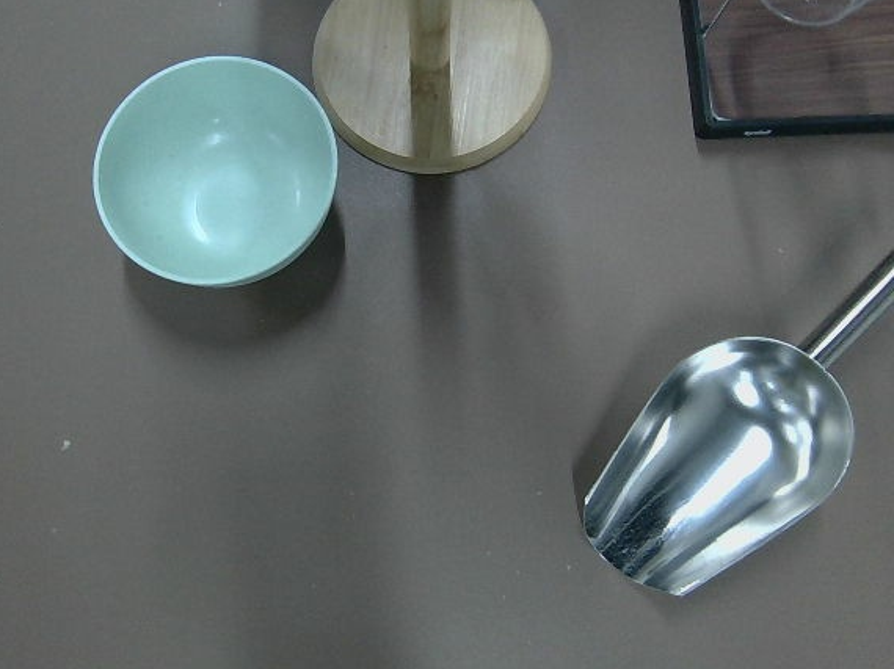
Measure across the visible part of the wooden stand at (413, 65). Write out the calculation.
Actual span ≈ 14.7 cm
Edge pixels: (314, 65), (549, 65)
Span in pixels = 549 - 314 = 235 px
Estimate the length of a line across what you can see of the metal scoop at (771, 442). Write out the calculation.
Actual span ≈ 9.5 cm
Edge pixels: (708, 348), (815, 507)
Span in pixels = √((815 - 708)² + (507 - 348)²) = 192 px
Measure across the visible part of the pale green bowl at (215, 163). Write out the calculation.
Actual span ≈ 13.3 cm
Edge pixels: (94, 171), (336, 171)
Span in pixels = 336 - 94 = 242 px
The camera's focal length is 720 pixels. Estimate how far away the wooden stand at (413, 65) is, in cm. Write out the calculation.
Depth = focal length × actual span / span in pixels = 720 × 14.7 / 235 = 45.0 cm
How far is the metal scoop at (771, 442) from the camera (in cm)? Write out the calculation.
Depth = focal length × actual span / span in pixels = 720 × 9.5 / 192 = 35.6 cm
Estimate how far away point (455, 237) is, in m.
0.440
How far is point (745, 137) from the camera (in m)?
0.444
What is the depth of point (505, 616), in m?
0.396
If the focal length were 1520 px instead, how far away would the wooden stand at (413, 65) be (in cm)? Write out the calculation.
Depth = focal length × actual span / span in pixels = 1520 × 14.7 / 235 = 95.1 cm
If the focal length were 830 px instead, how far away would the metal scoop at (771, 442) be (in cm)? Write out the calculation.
Depth = focal length × actual span / span in pixels = 830 × 9.5 / 192 = 41.1 cm
